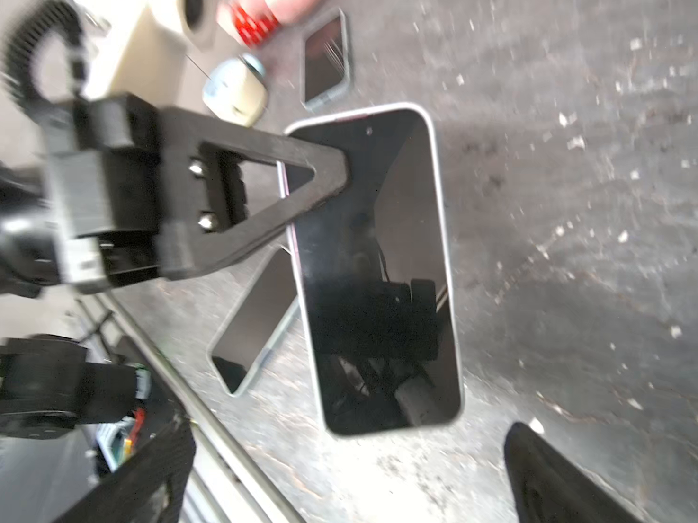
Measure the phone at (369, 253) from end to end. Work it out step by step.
Real size ≈ 14.5 cm
Endpoints: (353, 111), (389, 428)
Apparent size = √((389 - 353)² + (428 - 111)²) = 319 px
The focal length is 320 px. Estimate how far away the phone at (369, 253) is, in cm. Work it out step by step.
Depth = focal length · real size / apparent size = 320 · 14.5 / 319 = 14.5 cm
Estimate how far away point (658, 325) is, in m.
0.195
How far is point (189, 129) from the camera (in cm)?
13.0
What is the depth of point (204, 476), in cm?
32.2
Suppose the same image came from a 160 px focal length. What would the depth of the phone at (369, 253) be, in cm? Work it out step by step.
Depth = focal length · real size / apparent size = 160 · 14.5 / 319 = 7.3 cm
